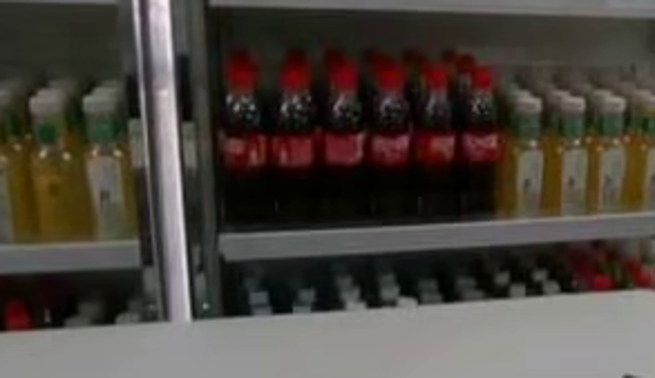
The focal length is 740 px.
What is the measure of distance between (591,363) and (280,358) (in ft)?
0.784

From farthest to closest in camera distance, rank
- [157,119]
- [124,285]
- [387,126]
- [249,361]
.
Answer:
[124,285], [387,126], [157,119], [249,361]

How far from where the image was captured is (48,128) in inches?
42.81

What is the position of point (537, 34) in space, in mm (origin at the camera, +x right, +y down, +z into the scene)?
(418, -308, 1450)

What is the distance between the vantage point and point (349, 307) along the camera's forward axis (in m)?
1.161

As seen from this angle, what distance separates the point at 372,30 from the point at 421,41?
9.7cm

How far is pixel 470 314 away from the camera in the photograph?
0.638 m

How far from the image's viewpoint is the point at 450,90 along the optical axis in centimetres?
114.0

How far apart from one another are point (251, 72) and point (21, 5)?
1.690 feet

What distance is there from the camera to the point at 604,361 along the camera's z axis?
0.541 m

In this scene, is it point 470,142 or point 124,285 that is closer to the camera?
point 470,142

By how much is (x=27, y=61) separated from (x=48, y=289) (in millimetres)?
407

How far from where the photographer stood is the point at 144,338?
2.017 feet

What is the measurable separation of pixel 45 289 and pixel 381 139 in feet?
1.940

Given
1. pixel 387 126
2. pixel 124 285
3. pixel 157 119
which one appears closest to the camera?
pixel 157 119

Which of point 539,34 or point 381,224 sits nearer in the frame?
point 381,224

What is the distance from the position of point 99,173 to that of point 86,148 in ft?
0.143

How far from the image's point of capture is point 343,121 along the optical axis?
43.63 inches

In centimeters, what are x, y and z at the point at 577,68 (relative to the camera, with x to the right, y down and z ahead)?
(50.7, -24.6, 145.9)

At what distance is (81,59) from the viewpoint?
1.412 m

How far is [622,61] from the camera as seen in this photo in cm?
148.5

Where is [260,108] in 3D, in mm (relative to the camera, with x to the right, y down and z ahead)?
(-90, -113, 1105)

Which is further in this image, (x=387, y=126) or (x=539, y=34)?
(x=539, y=34)
